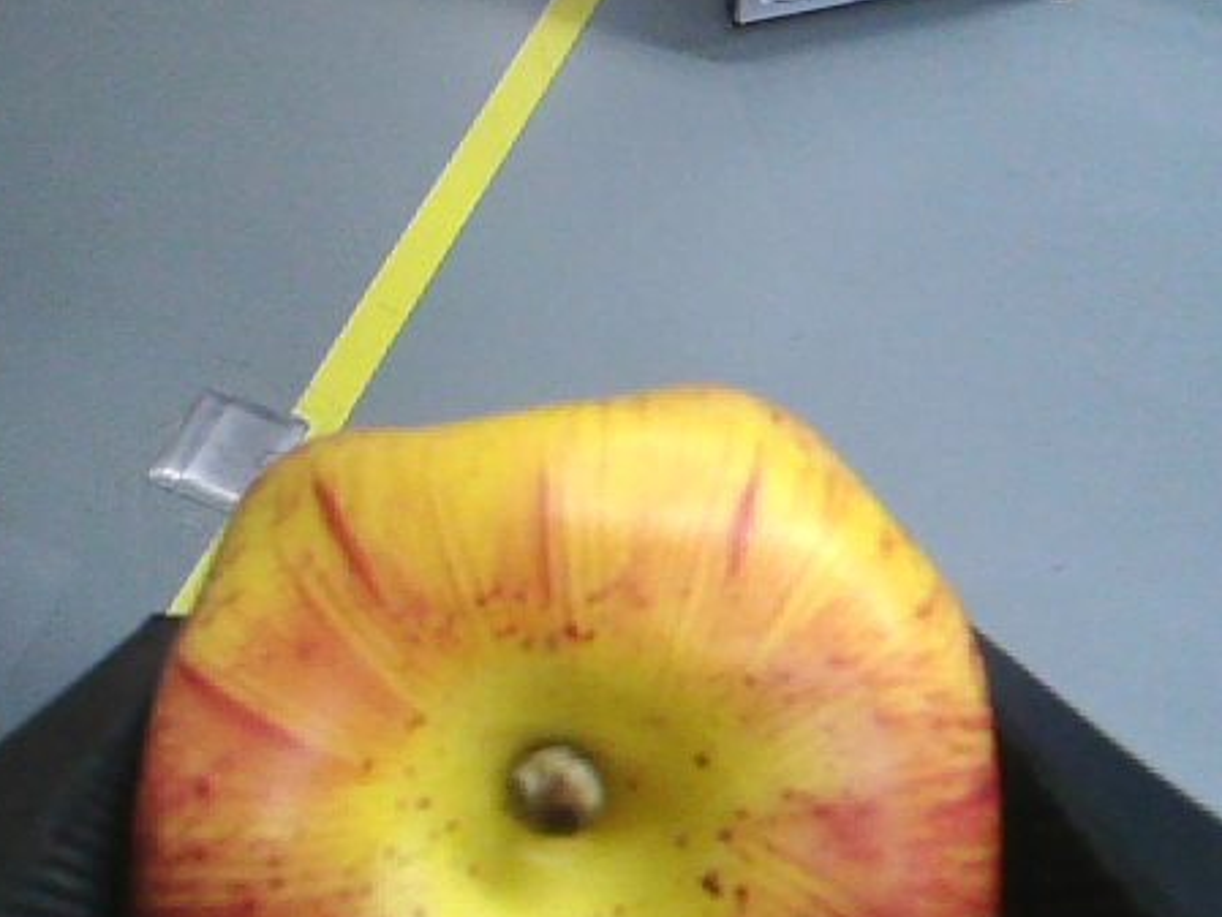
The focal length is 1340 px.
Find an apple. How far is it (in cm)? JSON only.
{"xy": [567, 757], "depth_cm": 10.2}
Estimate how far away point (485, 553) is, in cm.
10.0
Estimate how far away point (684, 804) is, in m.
0.099
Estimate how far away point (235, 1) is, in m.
1.637
